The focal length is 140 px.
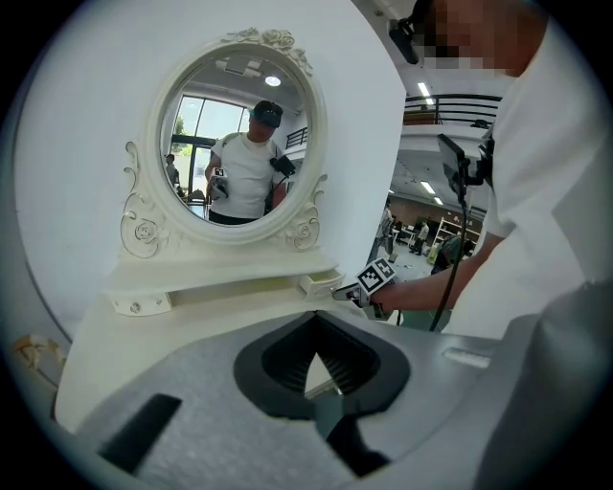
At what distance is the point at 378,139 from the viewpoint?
63.4cm

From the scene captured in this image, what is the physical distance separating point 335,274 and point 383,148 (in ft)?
2.486

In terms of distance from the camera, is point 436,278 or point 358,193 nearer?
point 436,278

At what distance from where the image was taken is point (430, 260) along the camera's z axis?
452.8cm

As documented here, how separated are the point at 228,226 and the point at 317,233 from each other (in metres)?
0.341

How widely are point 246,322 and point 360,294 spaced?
0.310 m

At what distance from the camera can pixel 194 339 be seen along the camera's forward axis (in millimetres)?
238

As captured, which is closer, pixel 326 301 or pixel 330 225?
pixel 326 301

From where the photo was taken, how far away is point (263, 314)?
369 mm

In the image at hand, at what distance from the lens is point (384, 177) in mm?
793

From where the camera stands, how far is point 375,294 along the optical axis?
0.341 meters

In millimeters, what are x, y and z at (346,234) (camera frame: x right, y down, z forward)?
(197, -48, 747)

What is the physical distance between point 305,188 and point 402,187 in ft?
18.016

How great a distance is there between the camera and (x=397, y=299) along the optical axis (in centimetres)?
31.2

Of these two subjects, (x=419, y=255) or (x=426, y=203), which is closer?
(x=426, y=203)

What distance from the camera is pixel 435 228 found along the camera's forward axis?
452.9cm

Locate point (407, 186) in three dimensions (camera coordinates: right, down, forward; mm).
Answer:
(3580, -2110, 4450)
